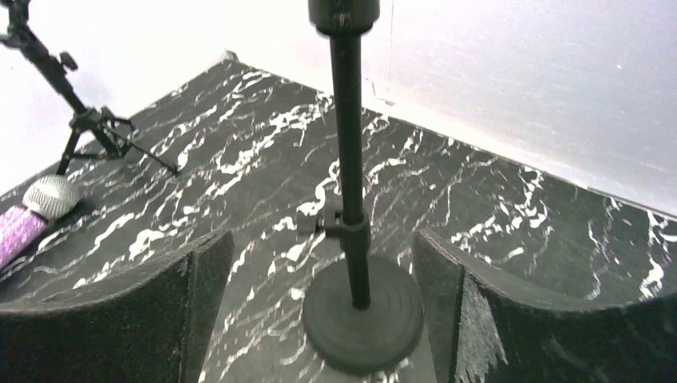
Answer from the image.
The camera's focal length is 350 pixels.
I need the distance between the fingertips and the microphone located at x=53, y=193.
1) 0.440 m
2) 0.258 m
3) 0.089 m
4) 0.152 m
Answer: 1)
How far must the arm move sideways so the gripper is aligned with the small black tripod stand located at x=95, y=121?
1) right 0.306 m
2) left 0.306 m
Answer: 2)
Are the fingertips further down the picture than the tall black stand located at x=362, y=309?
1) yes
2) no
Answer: 2)
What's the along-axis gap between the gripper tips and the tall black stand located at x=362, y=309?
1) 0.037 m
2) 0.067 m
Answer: 1)
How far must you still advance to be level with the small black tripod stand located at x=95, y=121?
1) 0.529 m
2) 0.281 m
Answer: 2)
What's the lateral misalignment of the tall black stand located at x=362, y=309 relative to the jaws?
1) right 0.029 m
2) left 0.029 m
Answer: 1)
